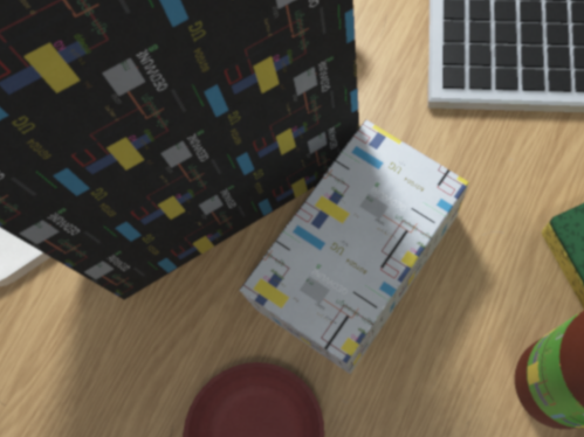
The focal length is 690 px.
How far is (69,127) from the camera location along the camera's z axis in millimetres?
294

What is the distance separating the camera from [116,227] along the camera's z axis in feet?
1.273

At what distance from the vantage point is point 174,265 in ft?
1.570

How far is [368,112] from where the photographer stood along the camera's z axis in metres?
0.507

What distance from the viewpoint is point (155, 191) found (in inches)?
14.82

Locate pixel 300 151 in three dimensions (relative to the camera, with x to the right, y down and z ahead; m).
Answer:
(0.006, -0.041, 0.430)

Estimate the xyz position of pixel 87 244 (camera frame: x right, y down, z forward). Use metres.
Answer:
(-0.110, 0.015, 0.387)

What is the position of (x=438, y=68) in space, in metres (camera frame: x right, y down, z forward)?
(0.106, -0.109, 0.497)

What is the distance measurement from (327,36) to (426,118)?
0.604 ft

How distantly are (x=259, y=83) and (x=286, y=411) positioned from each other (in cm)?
21.6

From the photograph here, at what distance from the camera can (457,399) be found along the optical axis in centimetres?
43.6

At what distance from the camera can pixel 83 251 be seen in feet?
1.286

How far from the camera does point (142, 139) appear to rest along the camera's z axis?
1.079 ft

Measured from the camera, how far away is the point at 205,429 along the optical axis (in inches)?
17.40
